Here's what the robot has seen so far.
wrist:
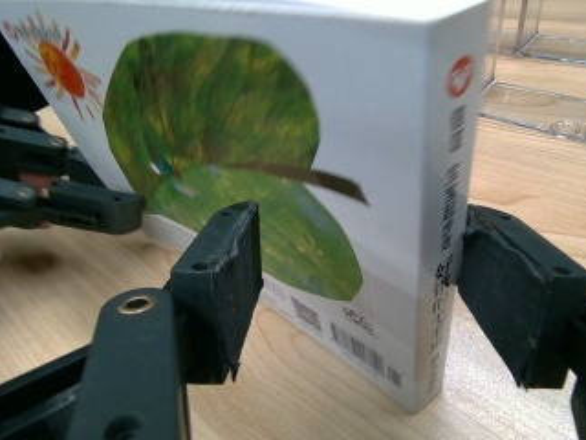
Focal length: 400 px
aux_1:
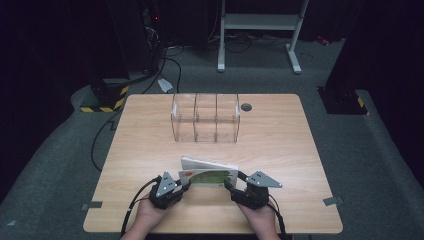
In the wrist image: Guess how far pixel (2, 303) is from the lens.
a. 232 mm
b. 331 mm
a. 232 mm
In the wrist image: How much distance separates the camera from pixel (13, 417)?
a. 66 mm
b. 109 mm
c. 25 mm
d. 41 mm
a. 66 mm
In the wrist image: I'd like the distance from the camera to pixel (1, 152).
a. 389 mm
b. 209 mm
b. 209 mm
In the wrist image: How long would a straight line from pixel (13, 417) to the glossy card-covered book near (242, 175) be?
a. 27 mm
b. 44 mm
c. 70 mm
c. 70 mm
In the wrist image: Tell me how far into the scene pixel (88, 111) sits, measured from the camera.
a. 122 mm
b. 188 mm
b. 188 mm
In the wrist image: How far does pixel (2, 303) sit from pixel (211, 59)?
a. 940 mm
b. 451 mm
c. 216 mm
c. 216 mm
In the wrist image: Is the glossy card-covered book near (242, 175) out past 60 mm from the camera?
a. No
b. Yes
b. Yes
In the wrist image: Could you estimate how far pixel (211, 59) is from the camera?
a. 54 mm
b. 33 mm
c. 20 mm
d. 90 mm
d. 90 mm
